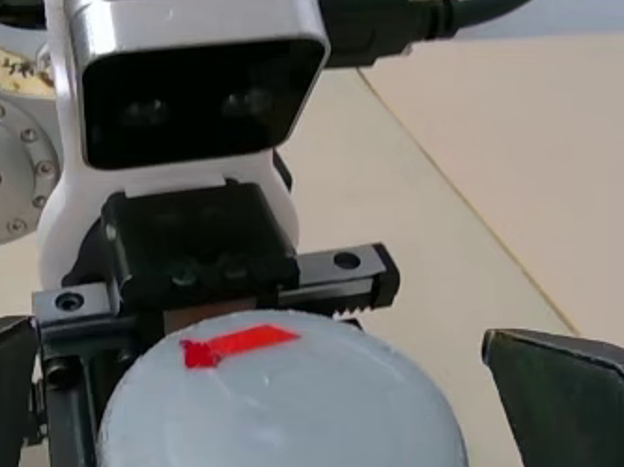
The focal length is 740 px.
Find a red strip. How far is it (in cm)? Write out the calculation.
Location: (204, 353)
Opposite edges: (183, 356), (297, 334)
Apparent size = √((297 - 183)² + (356 - 334)²) = 116 px
Actual size ≈ 1.8 cm
Depth = focal length · actual size / apparent size = 740 · 1.8 / 116 = 11.5 cm
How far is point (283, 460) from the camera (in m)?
0.091
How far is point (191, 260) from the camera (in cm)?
14.3
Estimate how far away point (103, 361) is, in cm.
14.4
